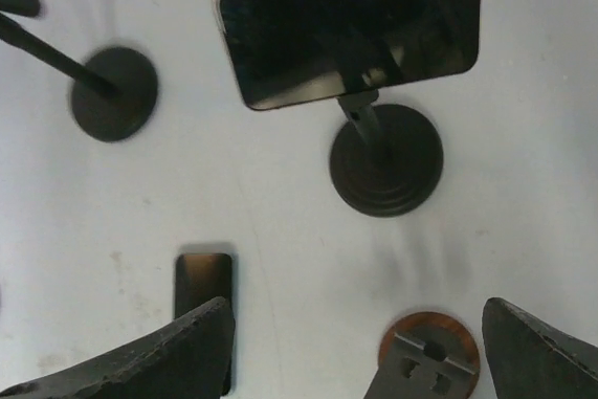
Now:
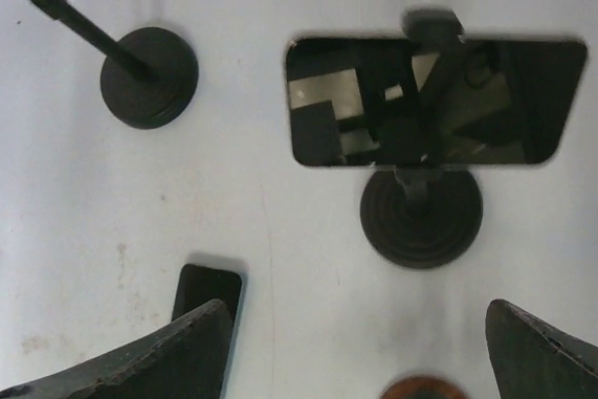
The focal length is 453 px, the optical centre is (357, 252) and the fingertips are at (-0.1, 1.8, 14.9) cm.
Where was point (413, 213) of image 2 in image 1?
[377, 162]
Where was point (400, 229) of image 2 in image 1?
[369, 180]
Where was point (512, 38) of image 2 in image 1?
out of view
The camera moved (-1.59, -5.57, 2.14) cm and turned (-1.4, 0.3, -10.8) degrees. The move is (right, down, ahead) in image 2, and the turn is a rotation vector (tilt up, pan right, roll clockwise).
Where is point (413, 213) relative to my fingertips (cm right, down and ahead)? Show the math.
Match in image 1: (377, 162)
Lens distortion: small
With the camera's turn undone = (377, 162) rotated by (1.4, -0.3, 10.8) degrees = (392, 156)
Parallax in y = 156 - 213 = -57 px
Pixels from centre = 156 - 252 = -96 px
Depth = (focal length × move down - pixels from centre × move ahead) / parallax = (453 × (-5.57) - (-96) × 2.14) / (-57) = (-2523.21 - (-205.44)) / (-57) = -2317.77 / (-57) = 40.7 cm
Right of the camera = (x - centre x) × depth / focal length = (413 - 357) × 40.7 / 453 = 5.0 cm
Down from the camera = (y - centre y) × depth / focal length = (213 - 252) × 40.7 / 453 = -3.5 cm
Offset = (right, down, depth) - fingertips = (5.0, -3.5, 40.7) - (-0.1, 1.8, 14.9) = (5.1, -5.3, 25.8) cm
Is that point where the fingertips would close? no
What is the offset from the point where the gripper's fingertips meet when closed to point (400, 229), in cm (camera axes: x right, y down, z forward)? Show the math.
Match in image 1: (369, 180)
Lens distortion: small
With the camera's turn undone = (369, 180) rotated by (1.4, -0.3, 10.8) degrees = (381, 172)
Parallax in y = 172 - 229 = -57 px
Pixels from centre = 172 - 252 = -80 px
Depth = (focal length × move down - pixels from centre × move ahead) / parallax = (453 × (-5.57) - (-80) × 2.14) / (-57) = (-2523.21 - (-171.2)) / (-57) = -2352.01 / (-57) = 41.3 cm
Right of the camera = (x - centre x) × depth / focal length = (400 - 357) × 41.3 / 453 = 3.9 cm
Down from the camera = (y - centre y) × depth / focal length = (229 - 252) × 41.3 / 453 = -2.1 cm
Offset = (right, down, depth) - fingertips = (3.9, -2.1, 41.3) - (-0.1, 1.8, 14.9) = (4.0, -3.9, 26.4) cm
Is that point where the fingertips would close? no
